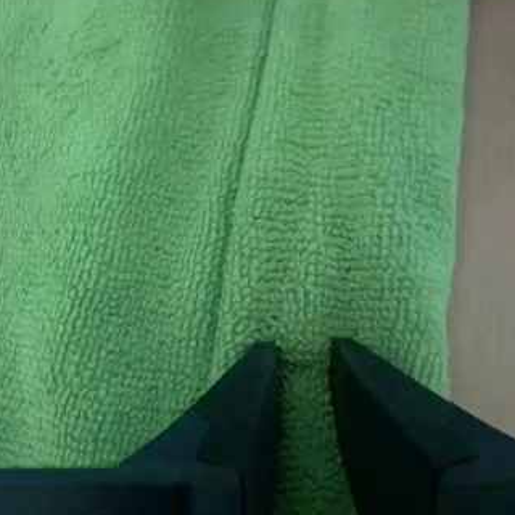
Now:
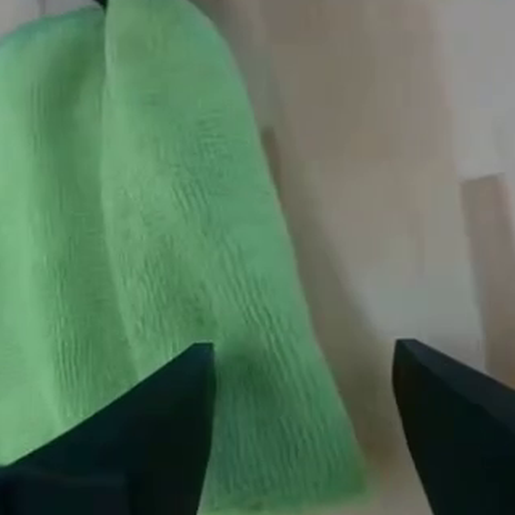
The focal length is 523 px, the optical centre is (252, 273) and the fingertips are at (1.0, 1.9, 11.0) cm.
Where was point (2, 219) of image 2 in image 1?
[42, 82]
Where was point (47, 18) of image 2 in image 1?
out of view
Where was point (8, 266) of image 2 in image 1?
[26, 145]
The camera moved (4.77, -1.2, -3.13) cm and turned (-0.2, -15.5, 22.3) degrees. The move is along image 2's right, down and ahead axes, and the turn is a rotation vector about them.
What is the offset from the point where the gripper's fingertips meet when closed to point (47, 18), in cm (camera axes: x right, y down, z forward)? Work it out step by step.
In image 1: out of view, so can't triangulate
Depth ~ 17.1 cm
Right of the camera = (x - centre x) * depth / focal length = (47 - 252) * 17.1 / 523 = -6.7 cm
Down from the camera = (y - centre y) * depth / focal length = (18 - 273) * 17.1 / 523 = -8.3 cm
Offset = (right, down, depth) - fingertips = (-6.7, -8.3, 17.1) - (1.0, 1.9, 11.0) = (-7.7, -10.2, 6.1) cm
Between the fingers? no
